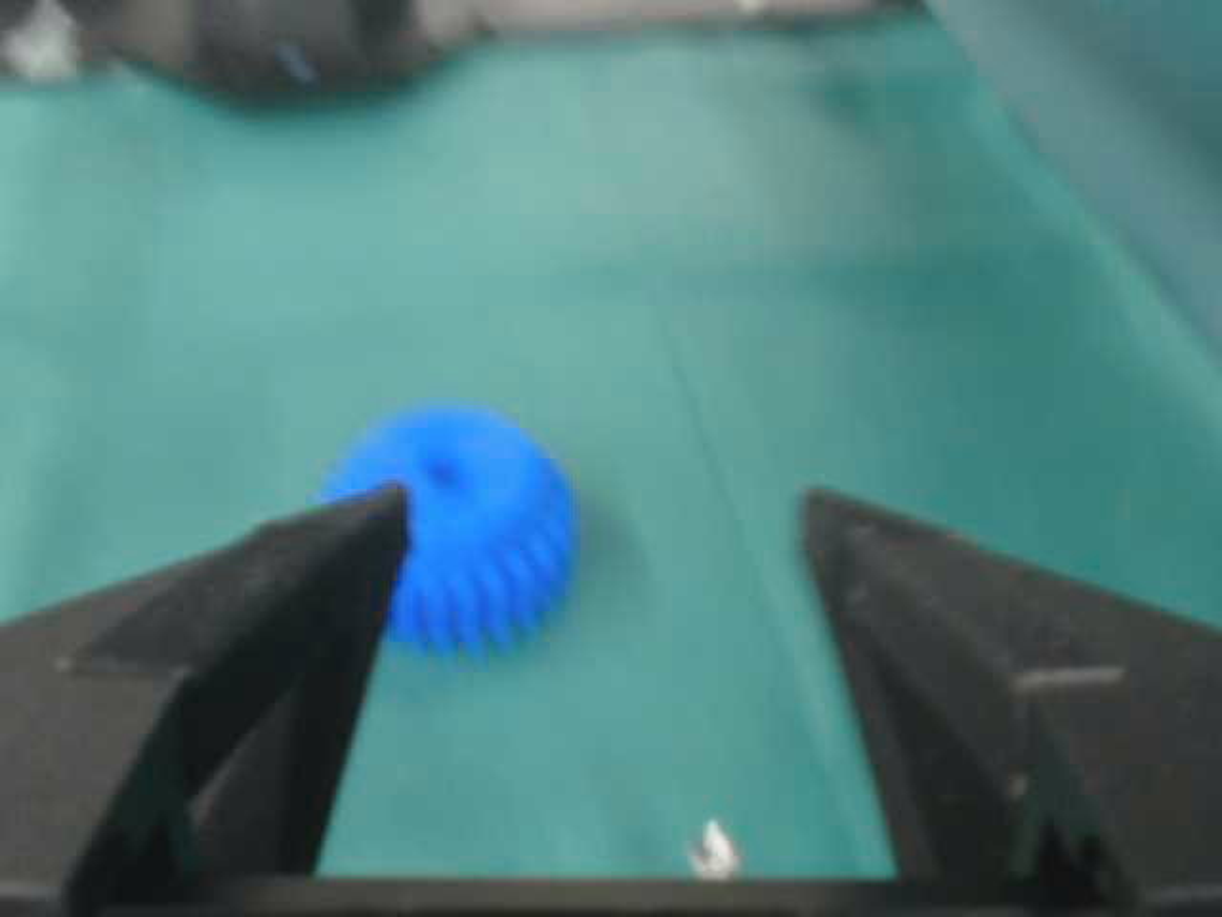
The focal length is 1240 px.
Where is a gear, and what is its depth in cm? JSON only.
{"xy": [461, 522], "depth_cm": 36.5}
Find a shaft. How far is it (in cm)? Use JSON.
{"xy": [716, 849], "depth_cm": 32.8}
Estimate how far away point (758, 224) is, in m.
0.554
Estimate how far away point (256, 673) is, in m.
0.107
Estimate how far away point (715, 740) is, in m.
0.358
